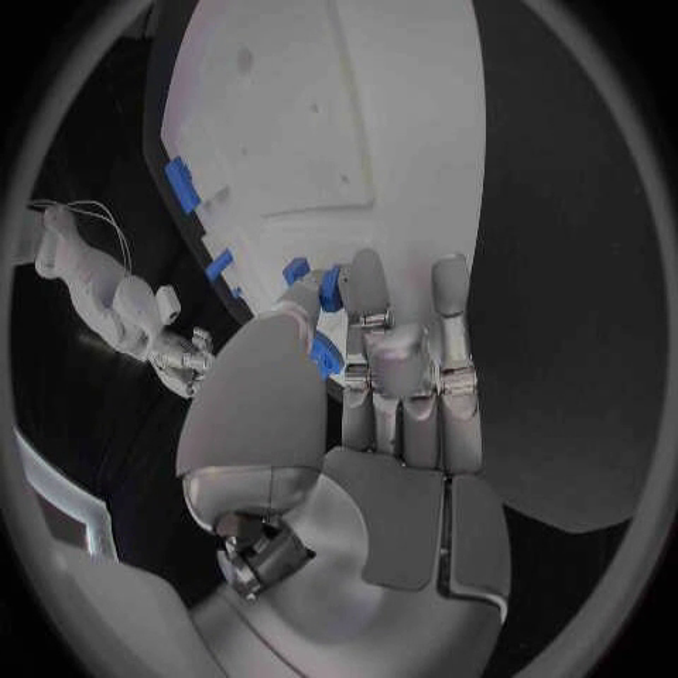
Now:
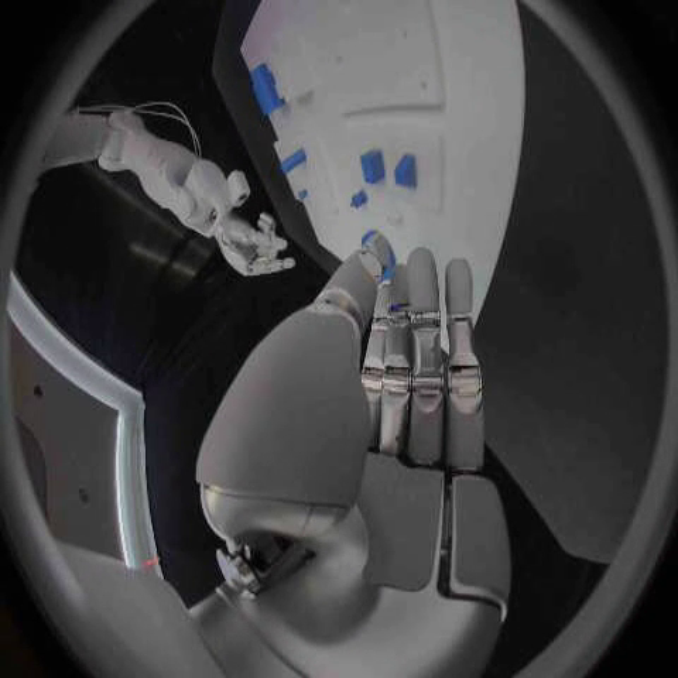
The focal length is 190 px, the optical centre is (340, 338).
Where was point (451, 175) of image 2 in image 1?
[396, 284]
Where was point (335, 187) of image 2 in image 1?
[267, 289]
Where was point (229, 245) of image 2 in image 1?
[165, 370]
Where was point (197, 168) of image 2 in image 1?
[123, 286]
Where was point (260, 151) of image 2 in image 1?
[194, 241]
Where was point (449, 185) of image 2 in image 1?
[395, 295]
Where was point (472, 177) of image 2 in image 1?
[424, 285]
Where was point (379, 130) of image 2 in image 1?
[303, 234]
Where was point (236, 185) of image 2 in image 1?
[166, 301]
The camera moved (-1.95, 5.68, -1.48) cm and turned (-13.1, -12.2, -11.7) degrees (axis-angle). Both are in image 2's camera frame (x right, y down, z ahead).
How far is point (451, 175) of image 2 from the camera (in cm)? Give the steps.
In image 1: (396, 284)
Lens distortion: too large to triangulate
Depth ~ 10.7 cm
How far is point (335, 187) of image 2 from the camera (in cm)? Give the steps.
In image 1: (267, 289)
Lens distortion: too large to triangulate
Depth ~ 23.6 cm
